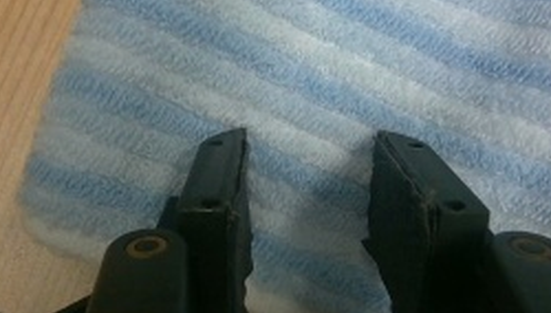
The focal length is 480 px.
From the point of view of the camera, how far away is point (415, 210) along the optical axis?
0.08m

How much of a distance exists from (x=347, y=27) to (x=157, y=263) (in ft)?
0.22

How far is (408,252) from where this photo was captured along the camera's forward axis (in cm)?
8.2

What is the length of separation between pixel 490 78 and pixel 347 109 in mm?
34

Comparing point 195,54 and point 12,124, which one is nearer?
point 195,54

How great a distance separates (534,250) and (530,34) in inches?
2.44

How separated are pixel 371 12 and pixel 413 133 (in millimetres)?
29

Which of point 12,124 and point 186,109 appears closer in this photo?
point 186,109

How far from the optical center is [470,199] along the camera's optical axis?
7.6 centimetres

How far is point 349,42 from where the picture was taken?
107 mm

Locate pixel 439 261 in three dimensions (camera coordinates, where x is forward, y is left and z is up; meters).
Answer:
(0.075, -0.025, -0.016)

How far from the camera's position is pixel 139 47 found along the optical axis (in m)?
0.10

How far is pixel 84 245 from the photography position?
10.2cm

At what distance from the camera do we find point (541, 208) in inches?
4.02

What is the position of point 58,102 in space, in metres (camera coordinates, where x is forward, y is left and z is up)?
(0.117, 0.054, 0.013)

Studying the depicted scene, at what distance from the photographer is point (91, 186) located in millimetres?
102

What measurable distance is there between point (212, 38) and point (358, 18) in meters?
0.03

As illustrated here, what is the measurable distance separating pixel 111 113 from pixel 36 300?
0.188 feet

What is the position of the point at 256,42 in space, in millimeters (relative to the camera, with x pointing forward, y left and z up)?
(103, 4, 24)

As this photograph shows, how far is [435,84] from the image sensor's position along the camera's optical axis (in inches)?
4.30
